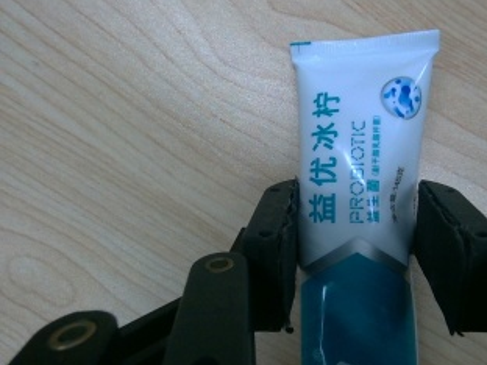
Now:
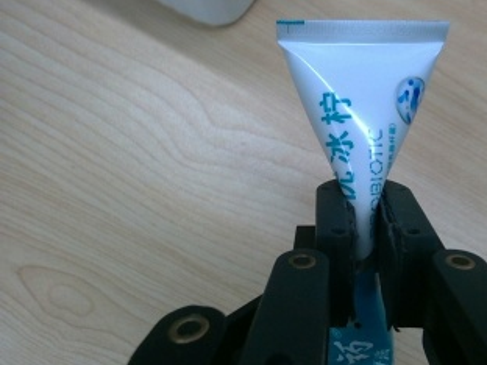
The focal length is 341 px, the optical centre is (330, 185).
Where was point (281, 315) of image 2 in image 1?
on the gripper
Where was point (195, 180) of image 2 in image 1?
[236, 104]
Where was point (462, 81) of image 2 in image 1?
out of view
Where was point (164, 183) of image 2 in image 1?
[185, 106]
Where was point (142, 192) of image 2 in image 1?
[150, 119]
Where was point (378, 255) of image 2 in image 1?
on the gripper
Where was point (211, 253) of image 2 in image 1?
hidden
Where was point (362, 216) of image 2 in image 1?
moved
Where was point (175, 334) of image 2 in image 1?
on the gripper
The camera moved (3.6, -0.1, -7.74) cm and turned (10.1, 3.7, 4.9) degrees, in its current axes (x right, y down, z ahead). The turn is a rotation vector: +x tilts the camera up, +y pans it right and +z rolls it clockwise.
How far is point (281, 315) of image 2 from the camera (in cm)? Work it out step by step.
Same point in image 1: it moves with the camera, so can't triangulate
Depth by eye ≈ 5.5 cm
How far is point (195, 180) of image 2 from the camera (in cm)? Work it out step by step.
Same point in image 1: (236, 104)
Lens distortion: small
Without the rotation = (236, 104) rotated by (-10.1, -3.7, -4.9) degrees = (210, 174)
Disparity in x = 210 - 195 = 15 px
Pixels from centre = 210 - 330 = -120 px
Depth = (focal length × move right - pixels from centre × move ahead) / disparity = (341 × 3.6 - (-120) × (-7.74)) / 15 = (1227.6 - 928.8) / 15 = 298.8 / 15 = 19.9 cm
